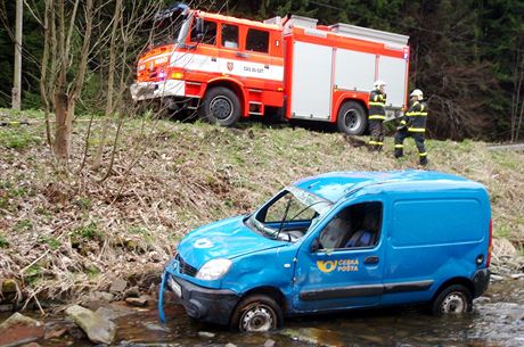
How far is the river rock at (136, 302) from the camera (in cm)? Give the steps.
Opposite edges: (124, 301), (147, 302)
Actual size ≈ 26.4 cm
Size in the image = sqrt((147 - 124)^2 + (302 - 301)^2) = 23 px
Focal length ≈ 540 px
Distance from the camera = focal length * actual size / size in the image = 540 * 26.4 / 23 = 619.8 cm
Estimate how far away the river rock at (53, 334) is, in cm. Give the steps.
Opposite edges: (43, 337), (66, 331)
Actual size ≈ 22.4 cm
Size in the image = sqrt((66 - 43)^2 + (337 - 331)^2) = 24 px
Distance from the camera = focal length * actual size / size in the image = 540 * 22.4 / 24 = 504.0 cm
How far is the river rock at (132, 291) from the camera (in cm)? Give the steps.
Opposite edges: (124, 292), (139, 292)
Actual size ≈ 17.4 cm
Size in the image = 139 - 124 = 15 px
Distance from the camera = focal length * actual size / size in the image = 540 * 17.4 / 15 = 626.4 cm
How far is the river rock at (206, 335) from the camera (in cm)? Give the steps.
Opposite edges: (197, 333), (215, 335)
Actual size ≈ 17.2 cm
Size in the image = sqrt((215 - 197)^2 + (335 - 333)^2) = 18 px
Distance from the camera = focal length * actual size / size in the image = 540 * 17.2 / 18 = 516.0 cm
